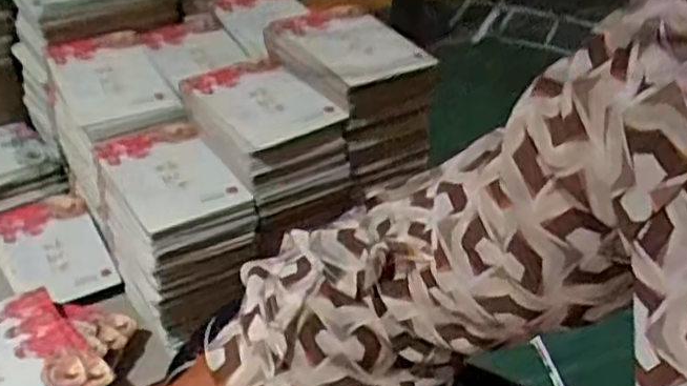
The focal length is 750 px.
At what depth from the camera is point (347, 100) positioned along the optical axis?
600 mm

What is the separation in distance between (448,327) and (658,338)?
10.8cm

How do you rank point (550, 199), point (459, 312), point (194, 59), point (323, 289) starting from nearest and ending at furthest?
1. point (550, 199)
2. point (459, 312)
3. point (323, 289)
4. point (194, 59)

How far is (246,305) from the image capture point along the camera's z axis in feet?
1.263

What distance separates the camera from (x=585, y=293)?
1.055ft

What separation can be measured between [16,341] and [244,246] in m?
0.196

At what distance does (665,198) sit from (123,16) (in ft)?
1.989

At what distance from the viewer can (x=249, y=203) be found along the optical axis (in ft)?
1.968

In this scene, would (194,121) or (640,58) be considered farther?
(194,121)

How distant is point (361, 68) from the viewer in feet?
2.013

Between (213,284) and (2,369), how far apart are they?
0.173 m

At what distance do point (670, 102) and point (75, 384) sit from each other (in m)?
0.493

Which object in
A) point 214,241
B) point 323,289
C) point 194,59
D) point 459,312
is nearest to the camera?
point 459,312

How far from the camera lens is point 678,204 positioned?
25.7cm

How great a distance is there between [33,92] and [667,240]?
2.295 ft

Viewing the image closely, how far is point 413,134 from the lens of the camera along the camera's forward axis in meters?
0.656

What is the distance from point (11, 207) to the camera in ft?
2.614

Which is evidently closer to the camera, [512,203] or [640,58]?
[640,58]

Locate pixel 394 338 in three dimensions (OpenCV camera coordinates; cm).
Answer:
(2.6, 7.3, 37.6)

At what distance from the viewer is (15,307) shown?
63.0 centimetres

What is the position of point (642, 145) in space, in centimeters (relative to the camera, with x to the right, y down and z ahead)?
(10.3, -1.6, 25.6)

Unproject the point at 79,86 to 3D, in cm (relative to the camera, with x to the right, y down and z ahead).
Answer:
(-24.1, -9.7, 68.8)
